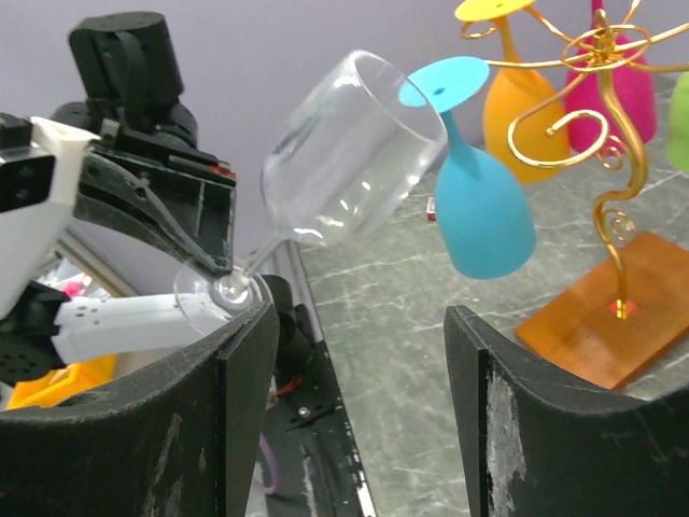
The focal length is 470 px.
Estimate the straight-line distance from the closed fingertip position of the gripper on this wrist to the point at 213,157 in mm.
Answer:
254

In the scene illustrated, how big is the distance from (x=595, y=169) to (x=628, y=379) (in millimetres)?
354

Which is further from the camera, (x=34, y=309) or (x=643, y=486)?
(x=34, y=309)

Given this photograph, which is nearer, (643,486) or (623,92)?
(643,486)

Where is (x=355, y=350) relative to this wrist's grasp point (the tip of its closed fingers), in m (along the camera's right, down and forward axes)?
(0.011, 0.107, 0.486)

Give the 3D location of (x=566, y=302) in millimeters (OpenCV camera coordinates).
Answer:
(259, 51, 525)

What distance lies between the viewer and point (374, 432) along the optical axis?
541mm

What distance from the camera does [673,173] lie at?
23.95 inches

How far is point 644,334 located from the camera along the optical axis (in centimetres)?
46.2

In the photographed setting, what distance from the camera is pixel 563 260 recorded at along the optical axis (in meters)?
0.590

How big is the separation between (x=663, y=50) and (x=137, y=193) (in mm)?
853

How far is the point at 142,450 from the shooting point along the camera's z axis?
65 mm

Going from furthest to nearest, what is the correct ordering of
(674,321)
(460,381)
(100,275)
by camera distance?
(100,275)
(674,321)
(460,381)

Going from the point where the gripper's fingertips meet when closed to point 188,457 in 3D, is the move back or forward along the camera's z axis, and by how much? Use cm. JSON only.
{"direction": "back", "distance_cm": 6.9}

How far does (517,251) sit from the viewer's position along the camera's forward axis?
0.386 metres

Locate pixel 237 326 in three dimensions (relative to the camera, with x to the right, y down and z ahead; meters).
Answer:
(-0.027, 0.017, 0.119)

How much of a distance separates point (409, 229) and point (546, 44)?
40.2cm

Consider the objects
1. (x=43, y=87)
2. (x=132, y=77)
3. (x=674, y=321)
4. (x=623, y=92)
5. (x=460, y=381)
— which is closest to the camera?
(x=460, y=381)

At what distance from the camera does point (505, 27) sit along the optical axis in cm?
38.3

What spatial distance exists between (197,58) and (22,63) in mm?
216

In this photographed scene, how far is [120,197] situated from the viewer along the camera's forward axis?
32.6cm

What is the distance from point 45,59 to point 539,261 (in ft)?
2.303

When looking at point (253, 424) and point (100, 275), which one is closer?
point (253, 424)

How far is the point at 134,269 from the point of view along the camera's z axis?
0.839 meters

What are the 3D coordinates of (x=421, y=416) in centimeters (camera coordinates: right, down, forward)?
(8.9, 18.1, 53.0)

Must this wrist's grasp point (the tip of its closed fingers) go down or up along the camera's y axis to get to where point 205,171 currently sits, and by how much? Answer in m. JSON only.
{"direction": "up", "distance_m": 0.081}

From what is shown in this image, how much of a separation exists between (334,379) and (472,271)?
0.288 metres
